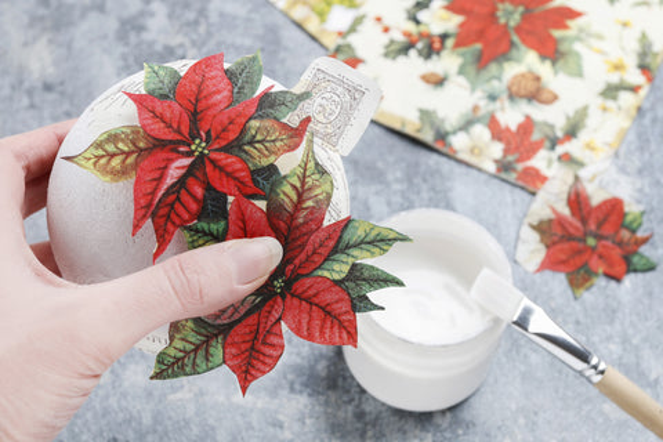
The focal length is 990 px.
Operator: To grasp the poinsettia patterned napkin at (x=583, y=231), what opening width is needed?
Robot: 2.0 in
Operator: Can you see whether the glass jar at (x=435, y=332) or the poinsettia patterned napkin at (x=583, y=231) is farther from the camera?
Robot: the poinsettia patterned napkin
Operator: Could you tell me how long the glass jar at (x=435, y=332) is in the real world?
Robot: 2.8 in
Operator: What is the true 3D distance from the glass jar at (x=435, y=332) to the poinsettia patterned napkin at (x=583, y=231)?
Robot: 3.6 in
